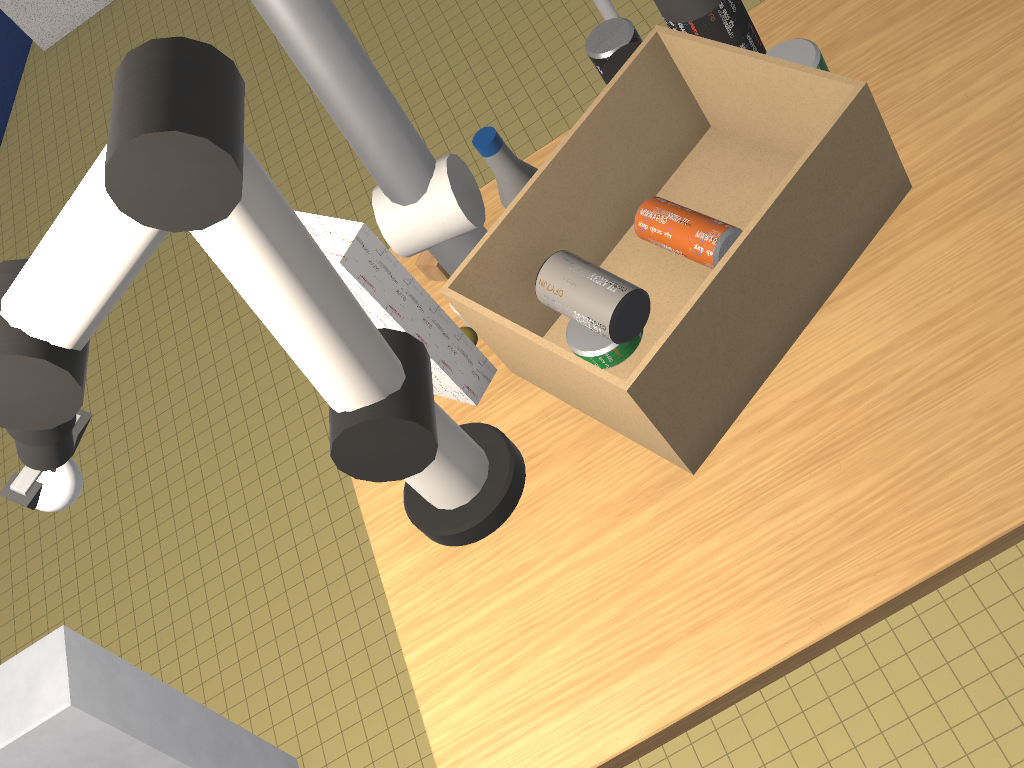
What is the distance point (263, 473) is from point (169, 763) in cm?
92.5

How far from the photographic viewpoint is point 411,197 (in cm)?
159.2

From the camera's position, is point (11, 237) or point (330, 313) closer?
point (330, 313)

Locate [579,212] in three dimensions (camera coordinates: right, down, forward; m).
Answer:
(0.078, -0.199, 1.648)

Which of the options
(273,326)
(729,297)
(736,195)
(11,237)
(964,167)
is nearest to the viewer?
(273,326)

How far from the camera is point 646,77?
5.371 ft

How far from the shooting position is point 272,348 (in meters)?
3.291

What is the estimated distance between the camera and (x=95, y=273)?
1219mm

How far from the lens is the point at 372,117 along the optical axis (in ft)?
5.025

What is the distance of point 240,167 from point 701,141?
754 millimetres

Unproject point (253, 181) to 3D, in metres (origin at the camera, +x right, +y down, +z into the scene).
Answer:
(-0.219, -0.172, 1.203)

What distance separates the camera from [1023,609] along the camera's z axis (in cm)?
211.8

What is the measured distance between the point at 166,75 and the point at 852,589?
76.3cm

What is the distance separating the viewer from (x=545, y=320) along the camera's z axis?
1.678m

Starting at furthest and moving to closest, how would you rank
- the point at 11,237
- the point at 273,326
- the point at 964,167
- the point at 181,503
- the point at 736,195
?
the point at 11,237
the point at 181,503
the point at 736,195
the point at 964,167
the point at 273,326

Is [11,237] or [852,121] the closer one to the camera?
[852,121]

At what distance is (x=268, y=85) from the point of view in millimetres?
3904

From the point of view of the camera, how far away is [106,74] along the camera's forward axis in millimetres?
4386

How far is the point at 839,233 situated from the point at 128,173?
0.742 metres

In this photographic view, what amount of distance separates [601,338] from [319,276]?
0.408 m

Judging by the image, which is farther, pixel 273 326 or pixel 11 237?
pixel 11 237

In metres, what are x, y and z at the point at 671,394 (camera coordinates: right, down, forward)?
(0.158, 0.010, 1.406)

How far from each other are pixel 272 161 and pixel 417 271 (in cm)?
194.9
